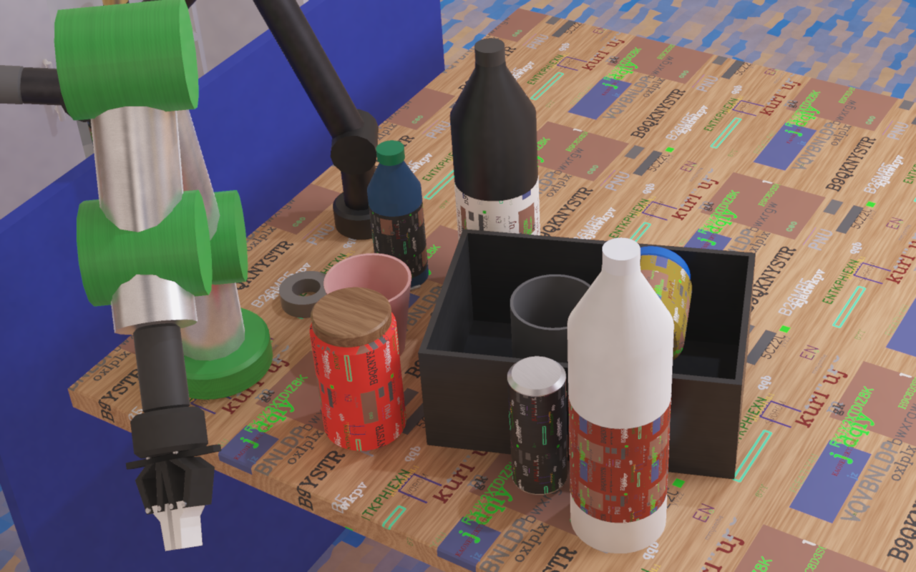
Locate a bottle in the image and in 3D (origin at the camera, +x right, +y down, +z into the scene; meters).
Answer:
(398, 211), at (-0.064, -0.080, 1.617)

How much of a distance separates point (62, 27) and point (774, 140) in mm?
984

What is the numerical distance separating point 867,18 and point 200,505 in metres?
2.95

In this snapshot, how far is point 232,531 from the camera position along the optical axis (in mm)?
2220

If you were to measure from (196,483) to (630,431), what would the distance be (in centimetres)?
36.6

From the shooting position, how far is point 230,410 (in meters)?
1.54

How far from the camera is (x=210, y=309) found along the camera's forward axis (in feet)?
4.97

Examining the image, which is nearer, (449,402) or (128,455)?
(449,402)

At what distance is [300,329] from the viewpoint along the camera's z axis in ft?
5.38

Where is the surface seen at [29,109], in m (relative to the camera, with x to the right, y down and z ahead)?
(-0.778, -0.320, 2.733)

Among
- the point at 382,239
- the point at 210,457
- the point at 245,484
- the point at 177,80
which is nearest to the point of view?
the point at 177,80

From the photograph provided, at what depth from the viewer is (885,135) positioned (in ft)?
6.15

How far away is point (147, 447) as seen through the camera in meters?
1.26

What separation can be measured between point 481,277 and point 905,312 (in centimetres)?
45.3

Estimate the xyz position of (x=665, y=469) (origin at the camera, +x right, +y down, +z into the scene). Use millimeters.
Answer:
(184, 162, 1330)

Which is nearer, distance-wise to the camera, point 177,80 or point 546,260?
point 177,80

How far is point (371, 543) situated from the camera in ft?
8.18

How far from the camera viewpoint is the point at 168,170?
1.26 meters
